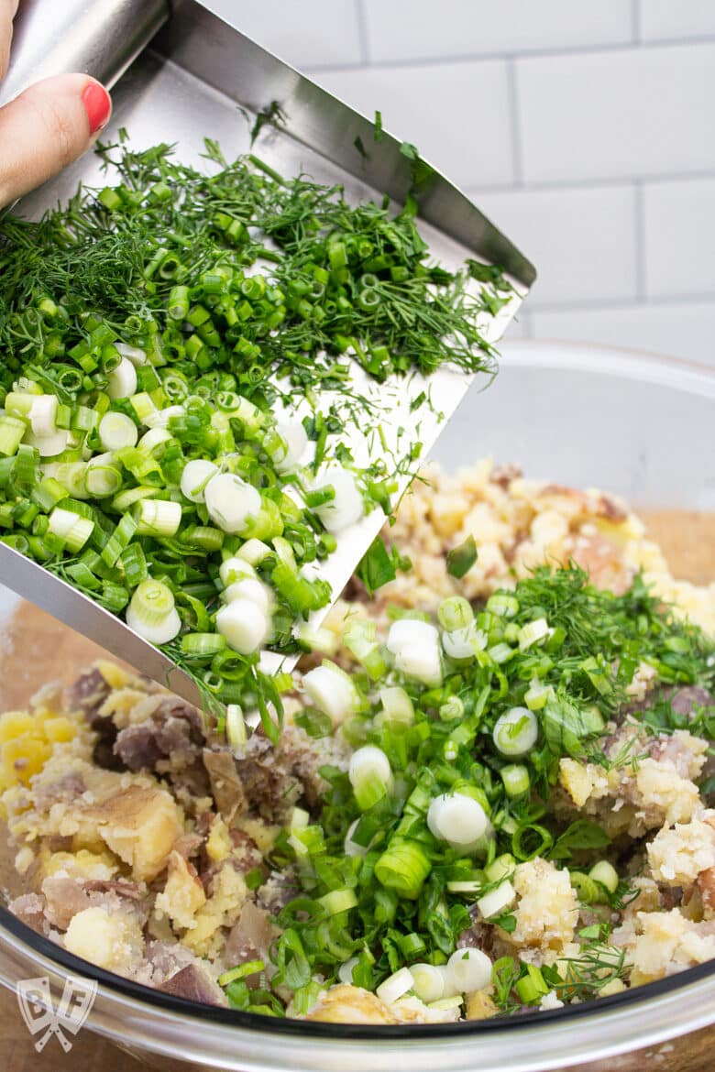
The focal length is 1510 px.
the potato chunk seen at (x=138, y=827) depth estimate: 49.4 centimetres
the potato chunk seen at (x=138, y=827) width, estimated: 2.8 centimetres
